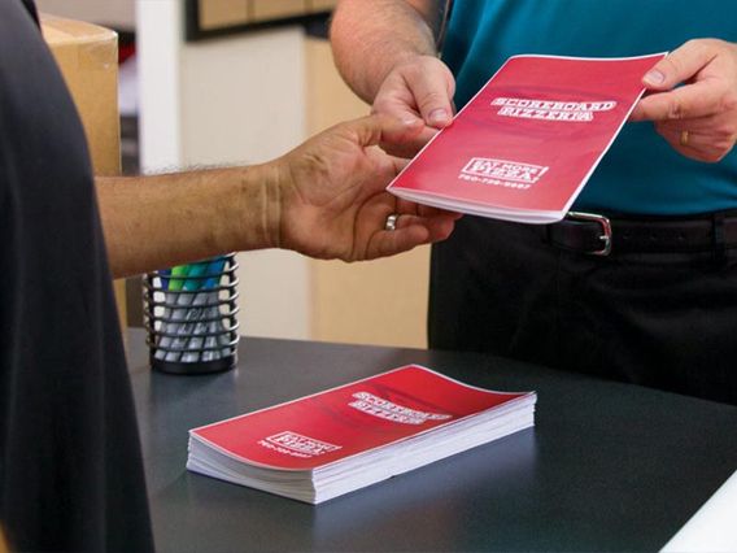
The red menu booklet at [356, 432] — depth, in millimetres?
1565 millimetres
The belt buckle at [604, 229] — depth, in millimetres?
1786 millimetres
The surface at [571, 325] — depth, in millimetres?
1841 millimetres
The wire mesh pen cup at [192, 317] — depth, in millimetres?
1781 millimetres
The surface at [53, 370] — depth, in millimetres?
1144 millimetres
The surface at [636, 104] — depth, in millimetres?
1560 millimetres
